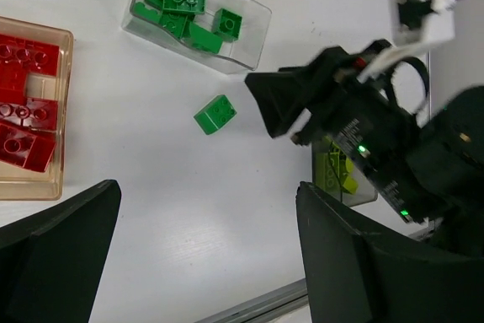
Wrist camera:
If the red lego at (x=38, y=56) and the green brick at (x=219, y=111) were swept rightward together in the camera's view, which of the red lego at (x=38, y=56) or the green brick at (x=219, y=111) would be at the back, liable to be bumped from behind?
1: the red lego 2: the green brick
1
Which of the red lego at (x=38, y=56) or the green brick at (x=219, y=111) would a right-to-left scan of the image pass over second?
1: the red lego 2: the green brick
1
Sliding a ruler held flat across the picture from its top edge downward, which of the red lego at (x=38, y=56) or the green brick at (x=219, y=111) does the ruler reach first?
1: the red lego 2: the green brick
1
